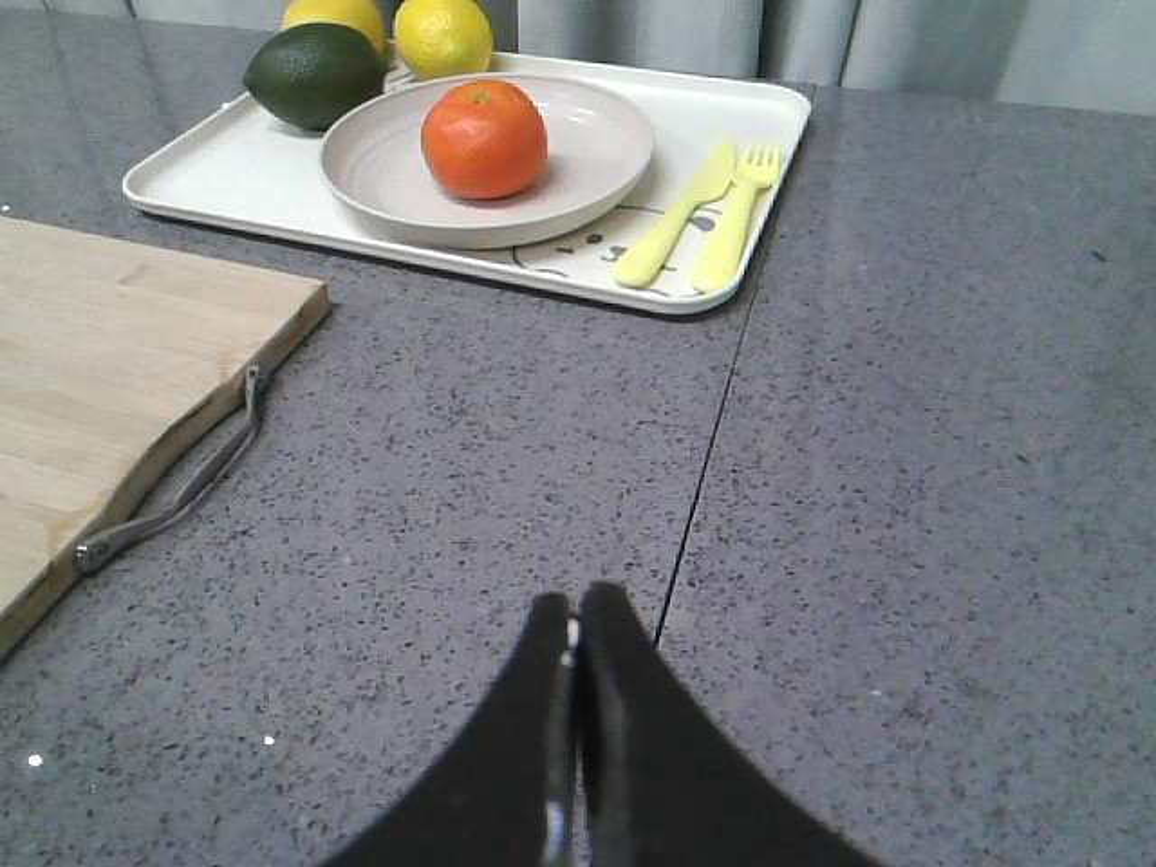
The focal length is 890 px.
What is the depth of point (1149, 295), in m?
0.45
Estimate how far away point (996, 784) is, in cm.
27.0
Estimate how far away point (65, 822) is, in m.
0.27
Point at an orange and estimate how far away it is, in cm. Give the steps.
Location: (483, 134)
Edges: (421, 139), (546, 139)
Size in pixels = 546 - 421 = 125 px
Actual size ≈ 6.9 cm
Distance = focal length × actual size / size in pixels = 890 × 6.9 / 125 = 49.1 cm
